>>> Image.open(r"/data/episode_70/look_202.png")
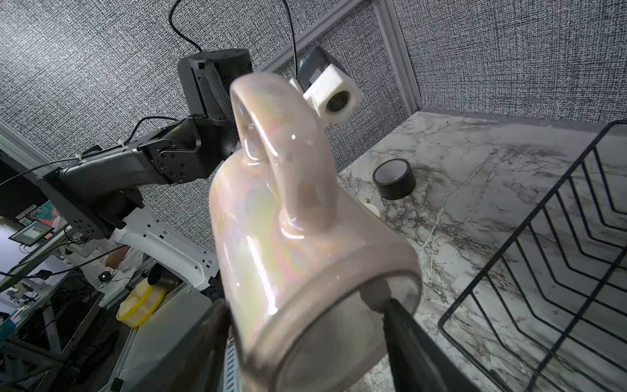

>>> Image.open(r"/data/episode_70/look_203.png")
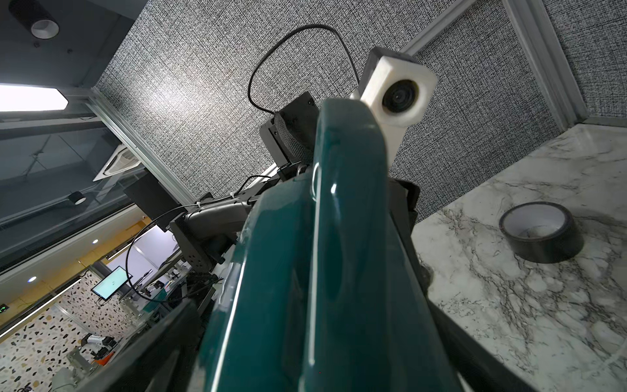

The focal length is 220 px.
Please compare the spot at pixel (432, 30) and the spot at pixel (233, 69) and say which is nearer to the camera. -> the spot at pixel (432, 30)
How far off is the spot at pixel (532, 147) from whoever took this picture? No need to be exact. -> 625 millimeters
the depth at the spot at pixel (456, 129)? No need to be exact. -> 632 millimeters
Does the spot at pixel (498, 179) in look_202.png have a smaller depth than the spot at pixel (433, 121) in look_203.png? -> yes
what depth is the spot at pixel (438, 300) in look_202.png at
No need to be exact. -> 346 millimeters
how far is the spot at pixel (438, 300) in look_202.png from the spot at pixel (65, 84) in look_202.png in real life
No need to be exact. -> 938 millimeters
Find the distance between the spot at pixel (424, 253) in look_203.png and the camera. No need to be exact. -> 555 millimeters
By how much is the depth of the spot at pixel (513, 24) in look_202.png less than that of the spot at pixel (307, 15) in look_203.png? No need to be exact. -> 132 millimeters
